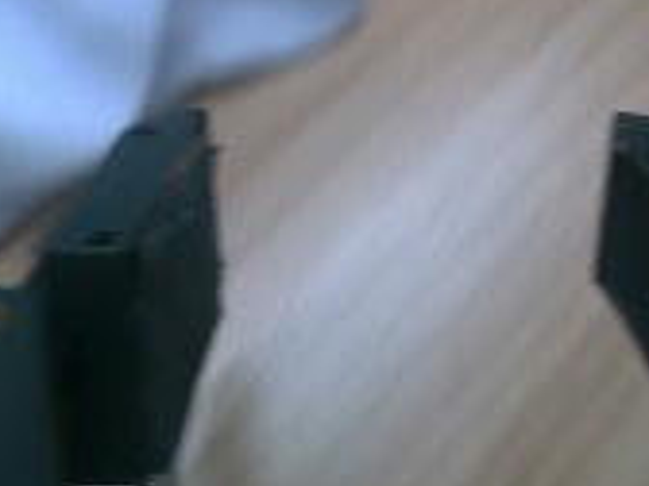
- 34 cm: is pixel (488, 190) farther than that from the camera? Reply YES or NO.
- NO
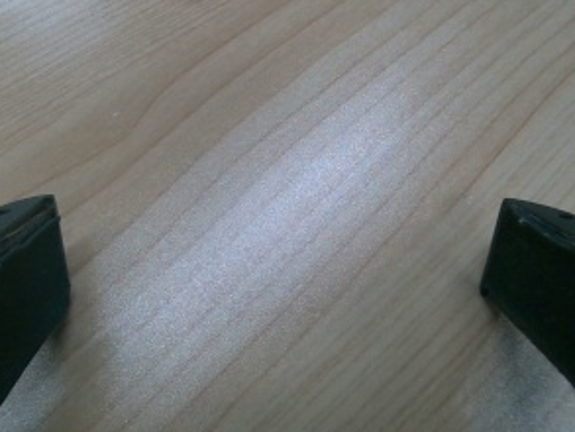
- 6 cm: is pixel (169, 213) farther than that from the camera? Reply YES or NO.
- YES
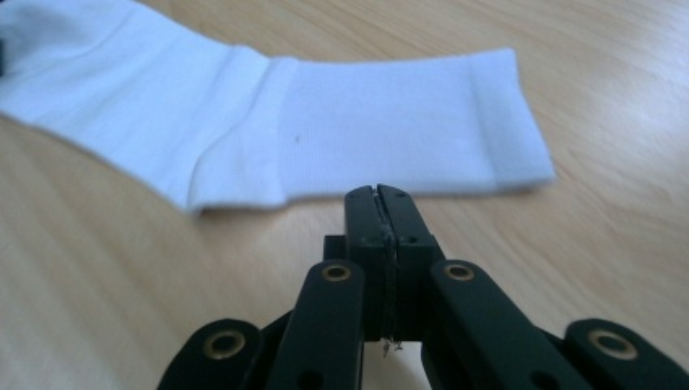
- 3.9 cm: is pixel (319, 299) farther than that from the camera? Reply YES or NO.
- YES
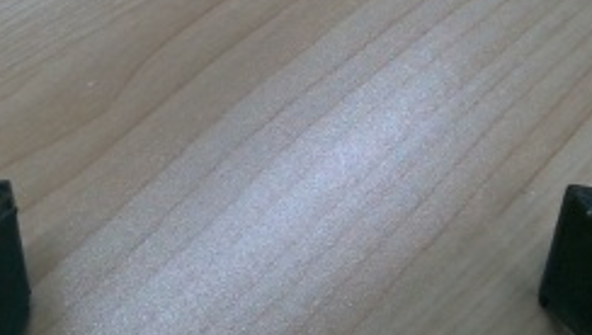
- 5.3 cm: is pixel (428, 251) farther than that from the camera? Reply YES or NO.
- YES
